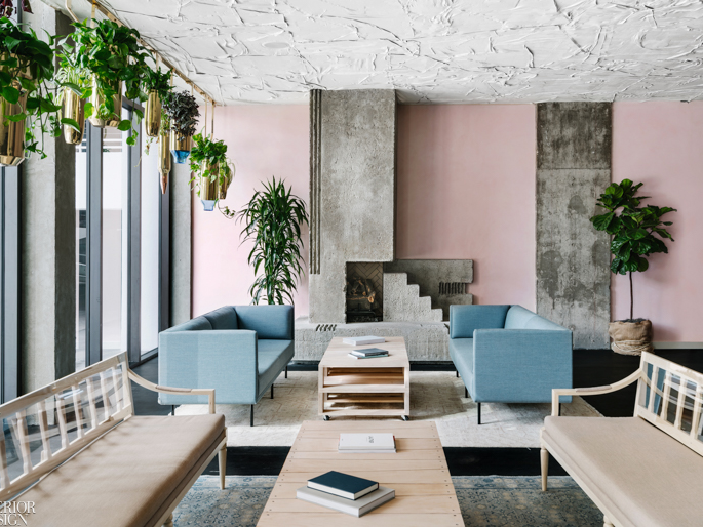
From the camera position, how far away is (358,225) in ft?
19.1

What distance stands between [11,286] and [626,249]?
5917 millimetres

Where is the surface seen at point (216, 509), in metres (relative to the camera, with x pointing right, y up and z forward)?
(-0.65, -1.18, 2.46)

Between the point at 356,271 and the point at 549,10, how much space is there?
3.46 m

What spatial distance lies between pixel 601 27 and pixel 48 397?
446 cm

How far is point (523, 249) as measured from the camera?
6.31 metres

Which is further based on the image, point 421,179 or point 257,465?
point 421,179

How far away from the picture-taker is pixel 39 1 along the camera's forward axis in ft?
11.3

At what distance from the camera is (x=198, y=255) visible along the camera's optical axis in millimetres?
6496

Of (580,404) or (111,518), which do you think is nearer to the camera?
(111,518)

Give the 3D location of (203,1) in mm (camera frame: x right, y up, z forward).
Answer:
(-1049, 1864, 3636)

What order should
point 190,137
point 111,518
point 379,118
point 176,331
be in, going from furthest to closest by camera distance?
point 379,118 → point 176,331 → point 190,137 → point 111,518

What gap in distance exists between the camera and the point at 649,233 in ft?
19.5

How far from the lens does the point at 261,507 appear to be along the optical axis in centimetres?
247

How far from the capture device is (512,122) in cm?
627

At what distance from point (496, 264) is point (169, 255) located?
4069 millimetres

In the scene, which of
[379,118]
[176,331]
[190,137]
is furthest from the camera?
[379,118]

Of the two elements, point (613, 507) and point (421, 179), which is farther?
point (421, 179)

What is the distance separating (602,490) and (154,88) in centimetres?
245

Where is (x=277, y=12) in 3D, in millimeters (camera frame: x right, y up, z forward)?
(-555, 1890, 3844)

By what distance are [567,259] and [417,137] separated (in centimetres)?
237

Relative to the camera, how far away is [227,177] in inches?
156

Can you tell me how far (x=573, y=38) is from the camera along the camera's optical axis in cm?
425
